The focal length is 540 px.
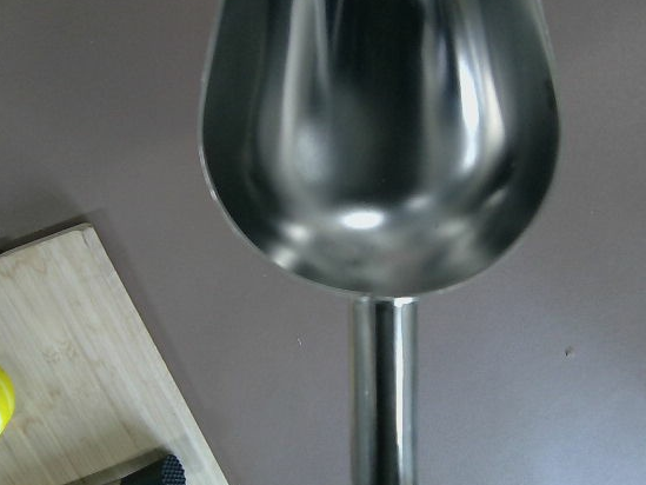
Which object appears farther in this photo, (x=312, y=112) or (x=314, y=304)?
(x=314, y=304)

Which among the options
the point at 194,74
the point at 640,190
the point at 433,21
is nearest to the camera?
the point at 433,21

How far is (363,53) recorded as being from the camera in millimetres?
122

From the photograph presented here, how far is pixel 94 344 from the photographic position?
357 millimetres

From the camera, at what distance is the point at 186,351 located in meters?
0.379

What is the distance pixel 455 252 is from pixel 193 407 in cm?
31.4

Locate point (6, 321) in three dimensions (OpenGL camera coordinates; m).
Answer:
(-0.200, -0.050, -0.349)

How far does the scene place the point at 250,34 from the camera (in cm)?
12.9

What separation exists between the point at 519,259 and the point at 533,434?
144mm

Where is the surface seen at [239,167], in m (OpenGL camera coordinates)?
(-0.020, 0.018, -0.131)

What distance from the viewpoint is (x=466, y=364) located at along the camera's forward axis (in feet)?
1.281

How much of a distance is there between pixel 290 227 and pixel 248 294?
24.4 centimetres

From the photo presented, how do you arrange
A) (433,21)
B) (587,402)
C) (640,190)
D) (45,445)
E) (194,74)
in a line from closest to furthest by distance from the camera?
(433,21) < (194,74) < (640,190) < (45,445) < (587,402)

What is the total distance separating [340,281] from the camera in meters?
0.122

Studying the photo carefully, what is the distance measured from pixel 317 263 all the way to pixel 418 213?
2.7 centimetres

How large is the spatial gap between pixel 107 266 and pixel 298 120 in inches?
10.23

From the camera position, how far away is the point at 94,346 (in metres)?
0.358

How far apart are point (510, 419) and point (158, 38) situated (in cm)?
35.6

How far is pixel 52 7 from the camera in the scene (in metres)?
0.309

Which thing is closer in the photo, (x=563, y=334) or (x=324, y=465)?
(x=563, y=334)

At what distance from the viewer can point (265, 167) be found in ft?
0.428

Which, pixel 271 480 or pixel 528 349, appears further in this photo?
pixel 271 480

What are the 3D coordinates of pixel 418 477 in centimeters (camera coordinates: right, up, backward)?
(7.3, -18.0, -42.0)
